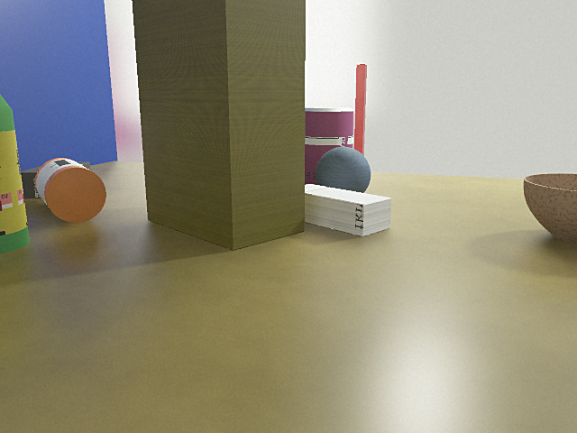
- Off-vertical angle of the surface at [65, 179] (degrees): 0 deg
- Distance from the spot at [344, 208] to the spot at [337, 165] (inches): 4.5 in
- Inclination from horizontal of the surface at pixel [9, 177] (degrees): 90 deg
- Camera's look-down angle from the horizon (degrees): 14 deg
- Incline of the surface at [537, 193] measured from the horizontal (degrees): 83 deg
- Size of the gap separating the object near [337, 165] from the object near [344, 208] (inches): 1.2 in
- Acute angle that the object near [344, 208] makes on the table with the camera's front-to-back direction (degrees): 44 deg
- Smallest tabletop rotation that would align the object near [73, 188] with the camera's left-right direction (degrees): 57 deg
